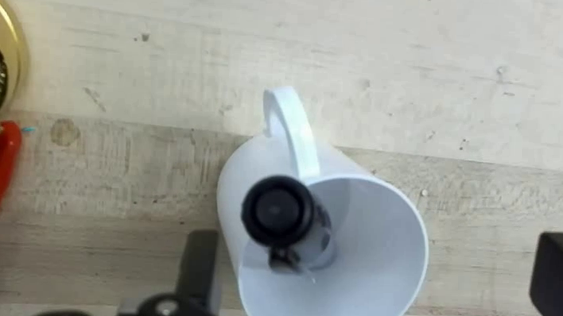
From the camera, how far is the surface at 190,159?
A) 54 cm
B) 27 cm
B
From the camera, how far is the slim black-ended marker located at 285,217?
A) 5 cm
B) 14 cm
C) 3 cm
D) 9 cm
B
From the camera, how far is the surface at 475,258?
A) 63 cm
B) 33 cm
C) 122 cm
B
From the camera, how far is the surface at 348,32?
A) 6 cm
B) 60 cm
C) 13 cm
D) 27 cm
D
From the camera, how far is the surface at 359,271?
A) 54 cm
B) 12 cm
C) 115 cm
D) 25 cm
D
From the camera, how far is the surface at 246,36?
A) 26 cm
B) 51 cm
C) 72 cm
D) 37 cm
A
